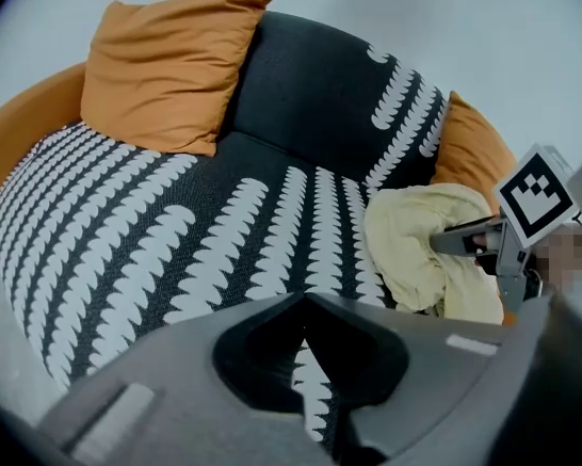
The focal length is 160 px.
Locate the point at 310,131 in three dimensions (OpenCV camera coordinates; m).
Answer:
(0.042, -0.229, 0.320)

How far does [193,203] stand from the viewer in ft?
0.65

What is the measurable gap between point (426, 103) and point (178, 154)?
0.52m

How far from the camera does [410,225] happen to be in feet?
0.67

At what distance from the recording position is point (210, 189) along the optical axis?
0.726ft

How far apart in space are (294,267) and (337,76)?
1.210 ft

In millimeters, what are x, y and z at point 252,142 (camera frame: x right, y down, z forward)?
(-96, -213, 343)

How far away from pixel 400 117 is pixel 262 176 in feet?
1.05

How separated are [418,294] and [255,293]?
0.20 metres

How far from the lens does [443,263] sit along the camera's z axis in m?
0.17

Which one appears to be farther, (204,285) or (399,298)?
(399,298)

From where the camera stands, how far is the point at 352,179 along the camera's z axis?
38.0 cm

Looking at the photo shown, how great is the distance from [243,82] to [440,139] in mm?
455

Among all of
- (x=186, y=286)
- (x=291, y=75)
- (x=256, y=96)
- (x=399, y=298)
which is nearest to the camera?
(x=186, y=286)

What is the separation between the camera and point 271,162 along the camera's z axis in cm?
31.6

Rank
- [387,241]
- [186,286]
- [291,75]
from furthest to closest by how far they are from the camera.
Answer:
[291,75] → [387,241] → [186,286]

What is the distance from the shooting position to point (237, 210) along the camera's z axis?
0.711 feet

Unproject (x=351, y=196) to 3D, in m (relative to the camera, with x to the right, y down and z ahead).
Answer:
(0.132, -0.078, 0.331)

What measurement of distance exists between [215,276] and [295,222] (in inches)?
5.35

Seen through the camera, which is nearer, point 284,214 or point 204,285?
point 204,285

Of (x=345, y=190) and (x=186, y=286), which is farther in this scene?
(x=345, y=190)

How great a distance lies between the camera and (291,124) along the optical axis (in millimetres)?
316

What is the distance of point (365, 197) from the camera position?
0.35 metres
